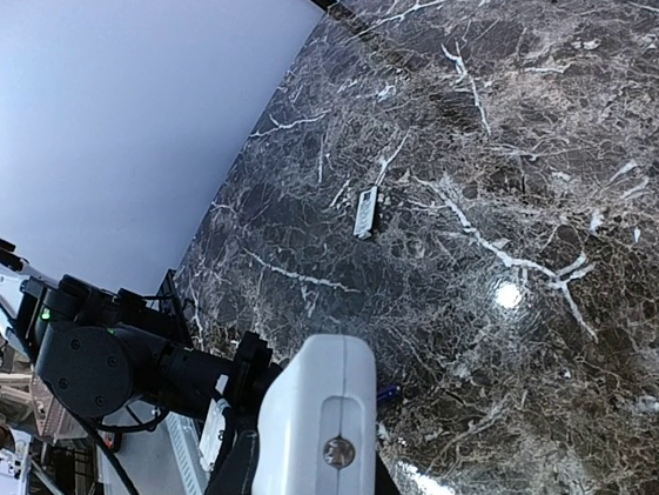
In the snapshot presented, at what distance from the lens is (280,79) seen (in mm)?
833

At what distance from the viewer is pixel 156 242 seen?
2.726 feet

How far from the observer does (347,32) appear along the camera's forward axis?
25.48 inches

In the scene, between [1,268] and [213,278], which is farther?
[213,278]

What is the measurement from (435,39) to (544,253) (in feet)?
1.044

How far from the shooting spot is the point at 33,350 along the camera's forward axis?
258 millimetres

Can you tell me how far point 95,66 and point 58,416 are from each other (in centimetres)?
90.2

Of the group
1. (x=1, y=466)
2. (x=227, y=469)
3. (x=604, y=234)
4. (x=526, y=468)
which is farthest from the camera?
(x=1, y=466)

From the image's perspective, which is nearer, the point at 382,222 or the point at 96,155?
the point at 382,222

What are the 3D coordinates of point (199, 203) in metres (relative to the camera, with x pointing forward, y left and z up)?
(0.843, 0.284, 0.095)

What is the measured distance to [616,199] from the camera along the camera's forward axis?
21.9cm

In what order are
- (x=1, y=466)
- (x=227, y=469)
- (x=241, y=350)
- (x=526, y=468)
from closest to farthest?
1. (x=227, y=469)
2. (x=526, y=468)
3. (x=241, y=350)
4. (x=1, y=466)

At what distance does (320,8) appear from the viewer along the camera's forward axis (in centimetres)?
82.2

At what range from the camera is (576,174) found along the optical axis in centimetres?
24.9

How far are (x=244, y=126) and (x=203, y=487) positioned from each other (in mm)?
696

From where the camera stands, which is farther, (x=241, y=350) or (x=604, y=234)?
(x=241, y=350)

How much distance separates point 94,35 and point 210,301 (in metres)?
0.576

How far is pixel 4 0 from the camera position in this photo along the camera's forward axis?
1.648 feet

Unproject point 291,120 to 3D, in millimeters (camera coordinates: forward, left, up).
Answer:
(665, 63, 217)

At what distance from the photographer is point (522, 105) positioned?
0.306 m

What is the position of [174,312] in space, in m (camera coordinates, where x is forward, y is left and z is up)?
(0.719, 0.293, -0.123)

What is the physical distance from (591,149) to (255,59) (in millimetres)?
734

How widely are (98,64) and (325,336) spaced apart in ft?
2.715
